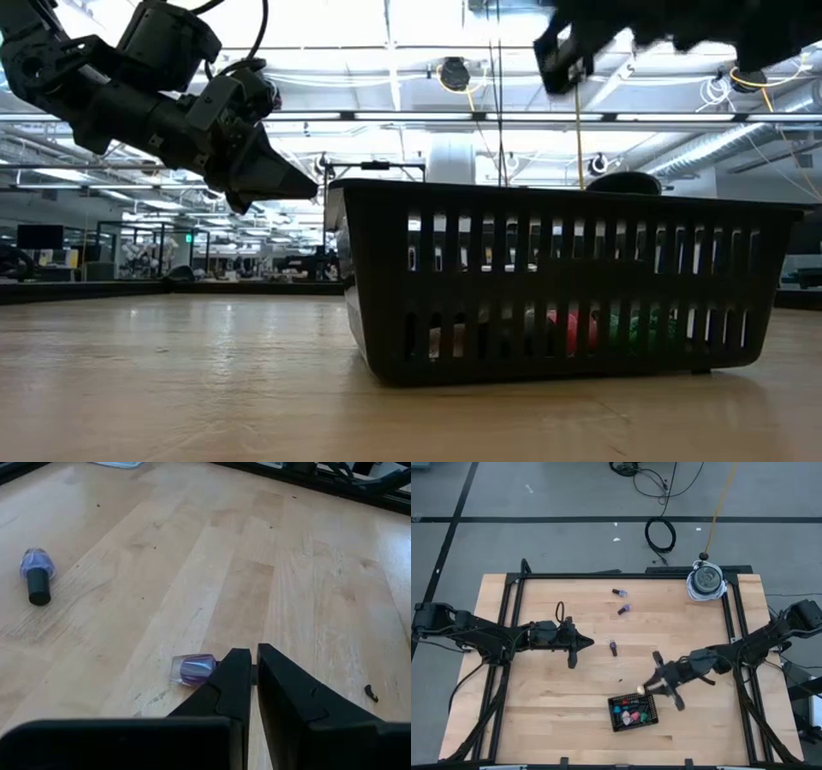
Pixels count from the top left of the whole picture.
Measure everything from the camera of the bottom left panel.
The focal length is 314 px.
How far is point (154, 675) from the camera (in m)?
0.225
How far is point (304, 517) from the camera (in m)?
0.474
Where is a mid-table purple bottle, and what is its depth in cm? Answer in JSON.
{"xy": [195, 670], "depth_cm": 21.8}
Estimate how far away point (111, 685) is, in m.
0.213
